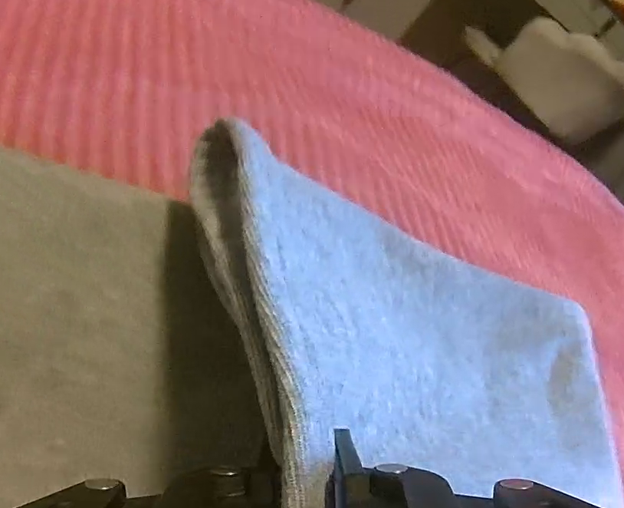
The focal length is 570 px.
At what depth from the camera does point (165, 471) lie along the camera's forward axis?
0.162 metres

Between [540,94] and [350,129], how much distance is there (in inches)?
50.99

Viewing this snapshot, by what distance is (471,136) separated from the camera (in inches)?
19.88

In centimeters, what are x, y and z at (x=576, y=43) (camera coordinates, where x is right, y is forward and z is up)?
(69.7, 134.3, 57.1)

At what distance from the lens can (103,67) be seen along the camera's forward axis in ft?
0.910

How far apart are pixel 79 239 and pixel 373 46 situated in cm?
40.1

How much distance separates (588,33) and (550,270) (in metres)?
1.502

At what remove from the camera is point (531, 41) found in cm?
141.8

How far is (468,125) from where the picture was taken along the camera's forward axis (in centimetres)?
52.2

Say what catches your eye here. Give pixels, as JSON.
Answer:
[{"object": "cloth", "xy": [377, 303]}]

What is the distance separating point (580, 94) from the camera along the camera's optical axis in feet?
4.674

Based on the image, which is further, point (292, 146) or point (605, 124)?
point (605, 124)

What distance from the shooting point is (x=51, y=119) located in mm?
237

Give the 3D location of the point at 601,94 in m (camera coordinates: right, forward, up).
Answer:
(0.794, 1.407, 0.455)

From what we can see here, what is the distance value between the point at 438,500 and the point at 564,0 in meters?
1.772

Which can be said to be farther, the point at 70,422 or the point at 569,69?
the point at 569,69

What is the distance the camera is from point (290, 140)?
1.072 feet

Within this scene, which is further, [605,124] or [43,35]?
[605,124]
